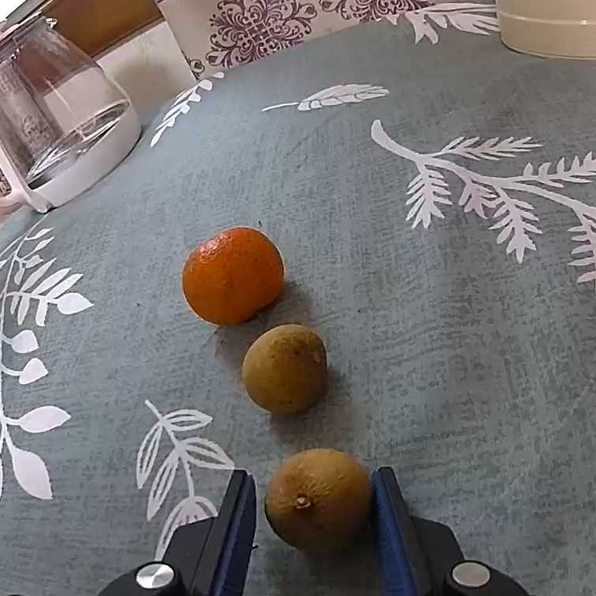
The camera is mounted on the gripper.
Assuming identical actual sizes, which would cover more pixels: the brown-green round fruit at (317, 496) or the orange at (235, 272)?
the brown-green round fruit
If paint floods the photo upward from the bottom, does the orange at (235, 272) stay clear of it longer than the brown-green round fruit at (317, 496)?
yes
